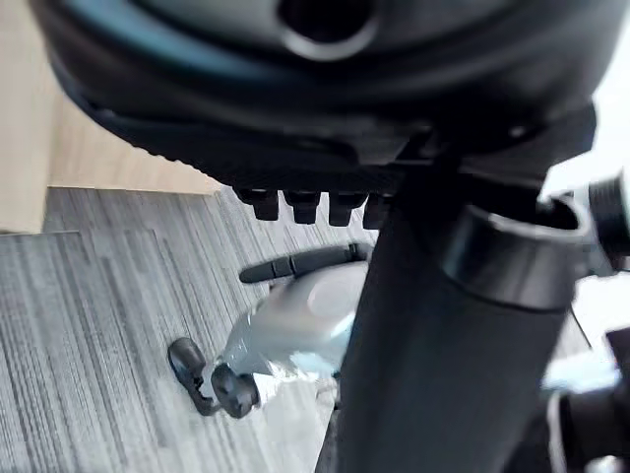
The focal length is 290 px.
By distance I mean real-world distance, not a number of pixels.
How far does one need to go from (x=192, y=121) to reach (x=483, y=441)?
0.391ft

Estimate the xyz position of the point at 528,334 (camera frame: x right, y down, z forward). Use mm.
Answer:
(53, 22, 78)

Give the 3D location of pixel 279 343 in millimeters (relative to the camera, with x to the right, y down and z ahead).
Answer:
(-47, 88, 285)

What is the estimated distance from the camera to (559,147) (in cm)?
6.9

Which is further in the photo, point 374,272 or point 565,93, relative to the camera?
point 374,272

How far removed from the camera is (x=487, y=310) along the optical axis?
77 millimetres

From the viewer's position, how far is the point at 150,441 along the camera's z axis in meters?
0.599

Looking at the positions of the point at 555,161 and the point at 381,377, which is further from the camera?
the point at 381,377

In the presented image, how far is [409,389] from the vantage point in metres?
0.090

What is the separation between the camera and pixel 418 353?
8.6 centimetres

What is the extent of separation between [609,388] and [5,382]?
845mm

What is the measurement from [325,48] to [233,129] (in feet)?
0.089

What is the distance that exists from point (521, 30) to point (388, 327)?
76 millimetres

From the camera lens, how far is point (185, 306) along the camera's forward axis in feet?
2.494

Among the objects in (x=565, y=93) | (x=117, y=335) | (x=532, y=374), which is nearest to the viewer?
(x=565, y=93)

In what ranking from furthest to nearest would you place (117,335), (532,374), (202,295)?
1. (202,295)
2. (117,335)
3. (532,374)

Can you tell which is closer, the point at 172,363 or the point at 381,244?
the point at 381,244

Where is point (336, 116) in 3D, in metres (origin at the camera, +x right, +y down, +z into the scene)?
(0.002, -0.030, 0.064)

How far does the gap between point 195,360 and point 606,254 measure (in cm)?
75.1

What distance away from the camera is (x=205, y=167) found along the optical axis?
3.40 inches

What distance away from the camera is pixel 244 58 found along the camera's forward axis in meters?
0.059

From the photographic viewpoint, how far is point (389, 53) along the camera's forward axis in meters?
0.056

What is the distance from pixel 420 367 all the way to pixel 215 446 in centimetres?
76.8
